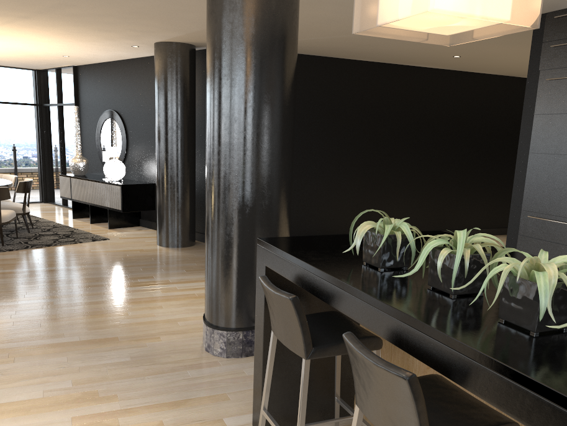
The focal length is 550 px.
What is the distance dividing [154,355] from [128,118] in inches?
249

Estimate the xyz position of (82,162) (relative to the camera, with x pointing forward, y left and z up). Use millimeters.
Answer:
(9914, 3580, 889)

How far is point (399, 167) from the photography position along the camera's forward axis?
887 cm

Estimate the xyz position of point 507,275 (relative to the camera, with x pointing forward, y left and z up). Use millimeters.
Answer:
(1595, -658, -184)

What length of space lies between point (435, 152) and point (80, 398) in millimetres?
7254

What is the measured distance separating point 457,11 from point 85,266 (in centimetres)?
548

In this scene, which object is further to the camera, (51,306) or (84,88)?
(84,88)

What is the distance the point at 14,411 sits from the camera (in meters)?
3.05

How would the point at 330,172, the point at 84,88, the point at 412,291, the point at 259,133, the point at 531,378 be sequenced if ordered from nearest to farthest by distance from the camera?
1. the point at 531,378
2. the point at 412,291
3. the point at 259,133
4. the point at 330,172
5. the point at 84,88

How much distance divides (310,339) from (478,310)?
76 centimetres

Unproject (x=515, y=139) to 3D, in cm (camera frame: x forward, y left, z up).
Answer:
(975, -408, 128)

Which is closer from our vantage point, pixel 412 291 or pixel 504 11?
pixel 412 291

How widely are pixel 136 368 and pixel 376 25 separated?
266 cm

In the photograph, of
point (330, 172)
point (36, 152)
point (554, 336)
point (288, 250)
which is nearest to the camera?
point (554, 336)

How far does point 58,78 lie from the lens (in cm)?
1108

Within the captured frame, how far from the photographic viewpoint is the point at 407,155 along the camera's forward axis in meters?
8.90

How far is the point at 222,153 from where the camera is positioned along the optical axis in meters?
3.74

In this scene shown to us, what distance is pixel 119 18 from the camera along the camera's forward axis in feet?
19.8

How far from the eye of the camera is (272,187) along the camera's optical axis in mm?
3913

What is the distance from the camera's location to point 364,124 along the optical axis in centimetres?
850

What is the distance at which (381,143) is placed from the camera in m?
8.68

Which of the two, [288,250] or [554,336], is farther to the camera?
[288,250]

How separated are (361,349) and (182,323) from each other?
3185 millimetres
